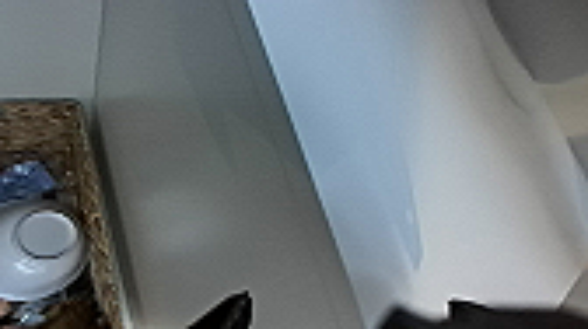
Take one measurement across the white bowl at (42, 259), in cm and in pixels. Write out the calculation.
Physical size ≈ 16.9 cm
Opposite edges: (42, 201), (42, 295)
Size in pixels = 295 - 201 = 94 px
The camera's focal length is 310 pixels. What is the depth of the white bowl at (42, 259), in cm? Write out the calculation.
Distance from the camera = focal length · physical size / size in pixels = 310 · 16.9 / 94 = 55.7 cm
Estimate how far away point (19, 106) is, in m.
0.591
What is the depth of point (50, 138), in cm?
63.0
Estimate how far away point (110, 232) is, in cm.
54.9
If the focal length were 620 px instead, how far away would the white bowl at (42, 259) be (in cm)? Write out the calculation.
Distance from the camera = focal length · physical size / size in pixels = 620 · 16.9 / 94 = 111.5 cm
